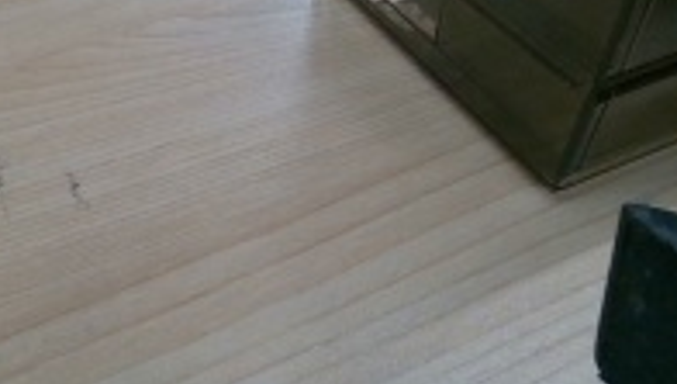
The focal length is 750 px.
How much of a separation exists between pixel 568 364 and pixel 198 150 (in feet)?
0.377

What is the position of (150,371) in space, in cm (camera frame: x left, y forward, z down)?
(4.5, 17.5, 4.3)

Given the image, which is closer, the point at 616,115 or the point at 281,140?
the point at 616,115

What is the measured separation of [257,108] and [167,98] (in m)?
0.030

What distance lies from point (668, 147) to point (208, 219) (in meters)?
0.136

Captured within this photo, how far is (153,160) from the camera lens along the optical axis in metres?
0.222

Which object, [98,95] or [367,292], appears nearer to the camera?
[367,292]

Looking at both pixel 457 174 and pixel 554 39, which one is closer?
pixel 554 39

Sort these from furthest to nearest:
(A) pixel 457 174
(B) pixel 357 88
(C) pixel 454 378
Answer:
(B) pixel 357 88 → (A) pixel 457 174 → (C) pixel 454 378

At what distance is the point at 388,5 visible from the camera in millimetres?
260

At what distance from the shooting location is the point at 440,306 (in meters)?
0.196

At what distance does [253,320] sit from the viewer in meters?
0.188

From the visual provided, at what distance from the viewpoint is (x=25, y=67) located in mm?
246

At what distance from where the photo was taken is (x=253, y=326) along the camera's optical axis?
18.7cm

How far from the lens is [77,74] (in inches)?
9.64

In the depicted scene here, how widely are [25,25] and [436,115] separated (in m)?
0.150

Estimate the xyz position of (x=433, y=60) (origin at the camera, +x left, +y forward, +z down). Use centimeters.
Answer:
(-2.9, 24.9, -4.2)

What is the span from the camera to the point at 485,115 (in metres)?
0.236

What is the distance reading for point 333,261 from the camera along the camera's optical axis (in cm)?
20.2

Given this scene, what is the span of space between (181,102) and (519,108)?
0.102m

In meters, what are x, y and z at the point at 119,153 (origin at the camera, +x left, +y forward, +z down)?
(0.067, 0.222, -0.012)

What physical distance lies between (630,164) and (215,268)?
123 mm

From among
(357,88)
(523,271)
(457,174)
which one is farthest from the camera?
(357,88)
